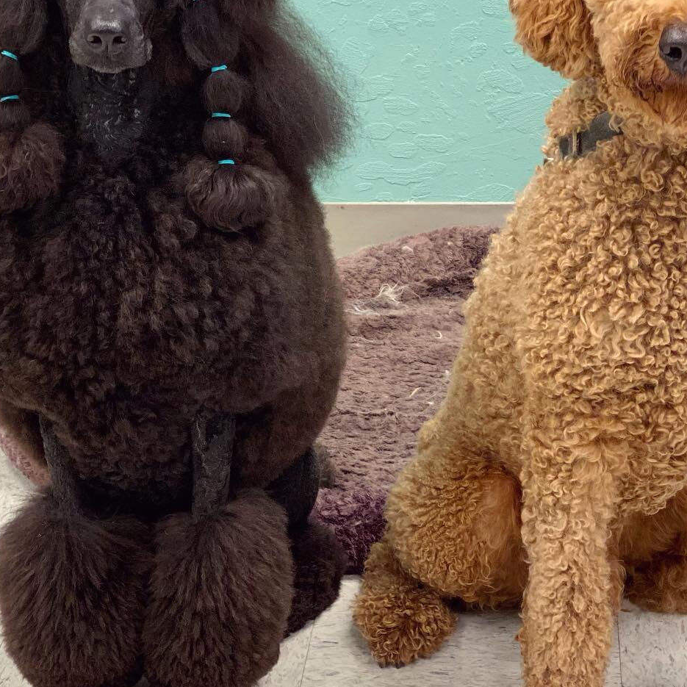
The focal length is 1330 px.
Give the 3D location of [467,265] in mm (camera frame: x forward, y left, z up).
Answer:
(2474, -231, 145)

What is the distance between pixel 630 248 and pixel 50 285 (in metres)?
0.56

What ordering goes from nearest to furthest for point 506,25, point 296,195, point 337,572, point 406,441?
1. point 296,195
2. point 337,572
3. point 406,441
4. point 506,25

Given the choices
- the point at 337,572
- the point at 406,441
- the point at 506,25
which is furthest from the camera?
the point at 506,25

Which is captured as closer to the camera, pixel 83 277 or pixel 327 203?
pixel 83 277

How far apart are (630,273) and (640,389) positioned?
0.11 meters

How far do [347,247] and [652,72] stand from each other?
5.30ft

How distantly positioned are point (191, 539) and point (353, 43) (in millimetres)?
1309

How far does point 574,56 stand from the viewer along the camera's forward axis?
1.21 metres

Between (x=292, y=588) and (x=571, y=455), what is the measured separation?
0.41 metres

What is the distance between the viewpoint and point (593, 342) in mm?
1263

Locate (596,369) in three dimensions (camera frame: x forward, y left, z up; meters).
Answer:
(1.27, -0.24, -0.02)

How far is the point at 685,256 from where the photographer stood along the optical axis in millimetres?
1246

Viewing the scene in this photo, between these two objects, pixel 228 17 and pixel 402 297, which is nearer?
pixel 228 17

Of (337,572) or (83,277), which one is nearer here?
(83,277)

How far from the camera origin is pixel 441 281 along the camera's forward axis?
2.46m

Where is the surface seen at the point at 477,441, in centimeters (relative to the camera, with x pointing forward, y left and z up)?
(148, -15, -11)

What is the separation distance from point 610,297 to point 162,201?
0.45 meters

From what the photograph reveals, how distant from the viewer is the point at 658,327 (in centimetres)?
125

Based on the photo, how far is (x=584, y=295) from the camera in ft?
4.15

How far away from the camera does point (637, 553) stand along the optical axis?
164 cm

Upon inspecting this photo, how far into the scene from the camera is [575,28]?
1.19m

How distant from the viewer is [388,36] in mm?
2478
